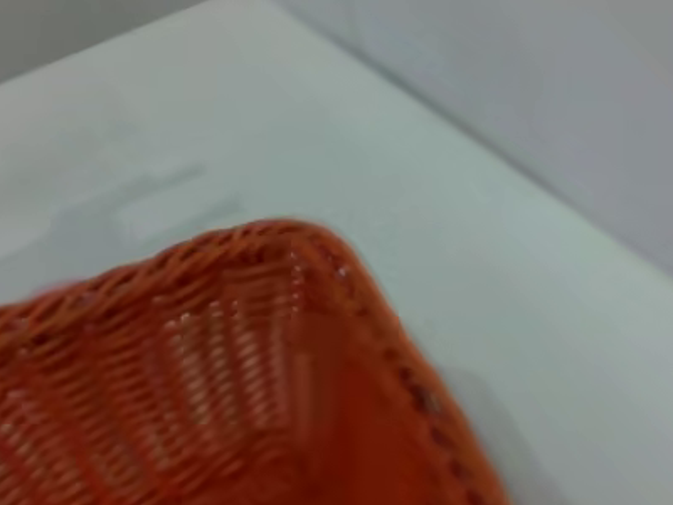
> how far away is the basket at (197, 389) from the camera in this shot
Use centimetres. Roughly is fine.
38 cm or so.
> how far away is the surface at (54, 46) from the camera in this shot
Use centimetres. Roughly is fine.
94 cm or so.
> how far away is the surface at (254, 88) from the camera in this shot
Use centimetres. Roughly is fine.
68 cm or so.
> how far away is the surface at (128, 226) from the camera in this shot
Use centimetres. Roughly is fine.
58 cm or so.
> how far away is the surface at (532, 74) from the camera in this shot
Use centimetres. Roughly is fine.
47 cm or so.
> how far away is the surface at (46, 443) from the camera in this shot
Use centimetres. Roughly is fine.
37 cm or so.
